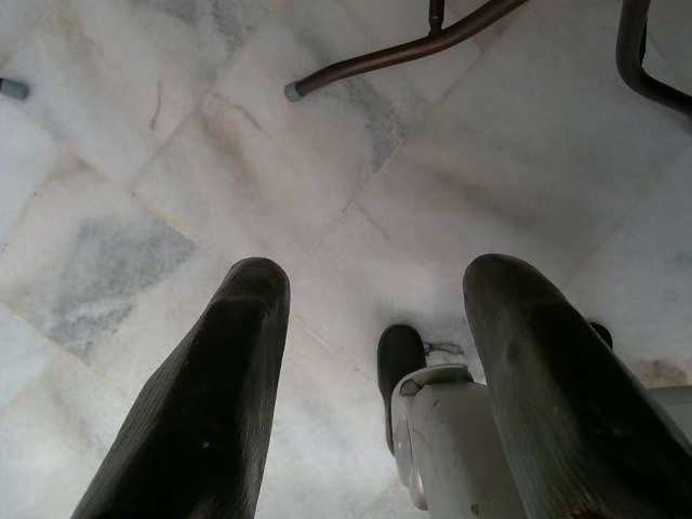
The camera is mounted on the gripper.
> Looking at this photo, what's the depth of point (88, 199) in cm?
67.3 cm.
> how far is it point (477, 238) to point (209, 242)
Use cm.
40.4 cm.
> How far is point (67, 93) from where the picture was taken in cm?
68.4 cm.
